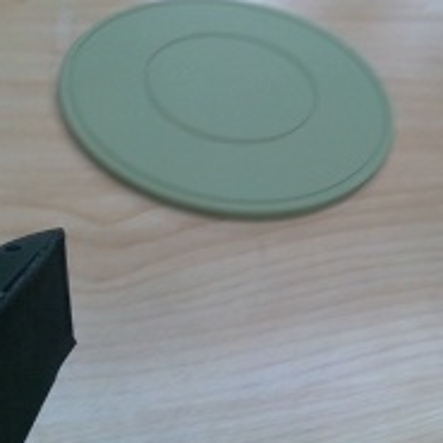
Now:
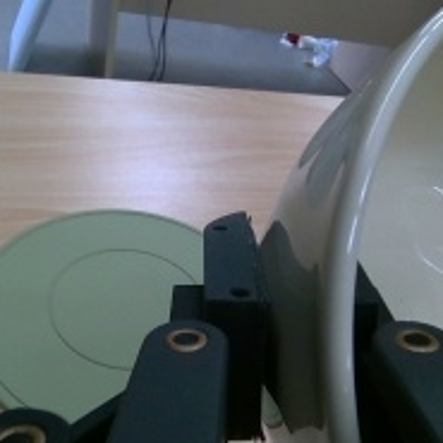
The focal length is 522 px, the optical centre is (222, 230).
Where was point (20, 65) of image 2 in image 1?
out of view
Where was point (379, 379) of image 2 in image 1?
on the gripper
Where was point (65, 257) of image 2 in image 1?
[159, 39]
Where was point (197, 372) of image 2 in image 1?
on the gripper
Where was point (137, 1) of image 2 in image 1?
out of view
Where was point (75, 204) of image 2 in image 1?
out of view
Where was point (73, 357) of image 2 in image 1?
[172, 127]
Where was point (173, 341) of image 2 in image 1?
on the gripper
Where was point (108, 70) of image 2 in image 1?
out of view
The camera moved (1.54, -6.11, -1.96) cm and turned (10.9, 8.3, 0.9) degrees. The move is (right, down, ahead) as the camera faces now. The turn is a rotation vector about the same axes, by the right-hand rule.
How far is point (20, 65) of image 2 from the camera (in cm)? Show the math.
Same point in image 1: out of view, so can't triangulate
Estimated depth ≈ 165.0 cm
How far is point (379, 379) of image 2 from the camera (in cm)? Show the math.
Same point in image 1: it moves with the camera, so can't triangulate
Estimated depth ≈ 6.7 cm
